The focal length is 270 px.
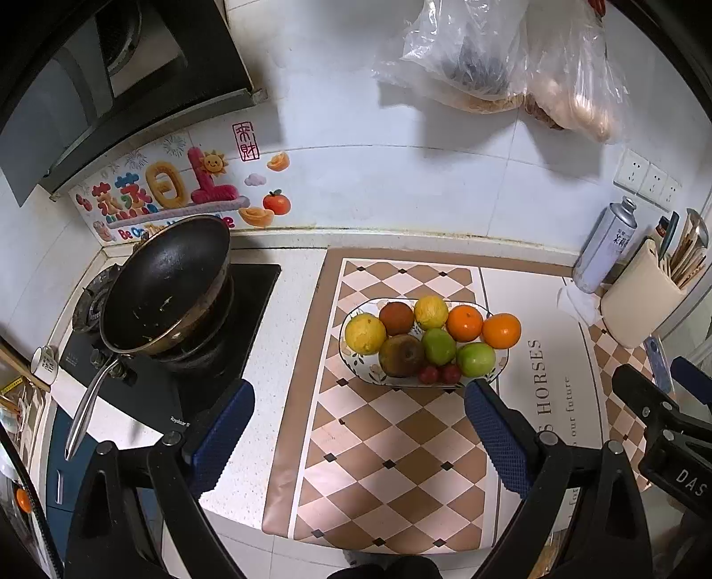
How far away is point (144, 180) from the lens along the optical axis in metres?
0.473

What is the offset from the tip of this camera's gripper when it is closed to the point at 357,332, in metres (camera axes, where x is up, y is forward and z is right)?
(-0.009, 0.263, 0.000)

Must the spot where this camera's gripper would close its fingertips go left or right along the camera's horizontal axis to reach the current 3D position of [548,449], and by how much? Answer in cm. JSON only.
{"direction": "right", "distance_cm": 6.1}

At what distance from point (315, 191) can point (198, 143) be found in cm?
27.2

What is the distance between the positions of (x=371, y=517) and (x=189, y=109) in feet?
2.101

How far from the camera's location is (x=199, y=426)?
7.6 centimetres

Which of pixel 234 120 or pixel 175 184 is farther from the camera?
pixel 175 184

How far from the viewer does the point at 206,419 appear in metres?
0.080

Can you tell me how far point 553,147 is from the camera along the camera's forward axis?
33.3 centimetres

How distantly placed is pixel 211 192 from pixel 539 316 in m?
0.745

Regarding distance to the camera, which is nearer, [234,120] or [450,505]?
[450,505]

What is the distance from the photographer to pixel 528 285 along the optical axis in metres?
0.508

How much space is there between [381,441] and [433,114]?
50.7 centimetres

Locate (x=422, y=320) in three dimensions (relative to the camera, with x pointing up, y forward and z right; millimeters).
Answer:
(-28, 415, 101)

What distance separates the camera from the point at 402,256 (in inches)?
22.51

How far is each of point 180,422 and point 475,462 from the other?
0.485 meters

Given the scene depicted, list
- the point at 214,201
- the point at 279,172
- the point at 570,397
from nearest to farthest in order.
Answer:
the point at 570,397 < the point at 279,172 < the point at 214,201

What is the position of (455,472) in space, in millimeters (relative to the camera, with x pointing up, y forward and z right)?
(-242, 317, 140)

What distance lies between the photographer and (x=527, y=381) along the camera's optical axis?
386 millimetres

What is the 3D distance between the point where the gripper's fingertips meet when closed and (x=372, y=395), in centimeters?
29.1

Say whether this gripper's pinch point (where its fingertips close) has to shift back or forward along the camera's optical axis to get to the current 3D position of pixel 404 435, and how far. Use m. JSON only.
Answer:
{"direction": "forward", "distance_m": 0.229}

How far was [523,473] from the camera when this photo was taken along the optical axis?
0.061m

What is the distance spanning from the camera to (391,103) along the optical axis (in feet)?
1.130

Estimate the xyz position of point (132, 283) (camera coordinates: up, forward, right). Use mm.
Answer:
(41, 439, -483)

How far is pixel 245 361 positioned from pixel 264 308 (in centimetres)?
11.5

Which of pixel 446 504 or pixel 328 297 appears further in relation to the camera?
pixel 328 297

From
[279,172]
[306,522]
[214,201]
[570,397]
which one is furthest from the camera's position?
[214,201]
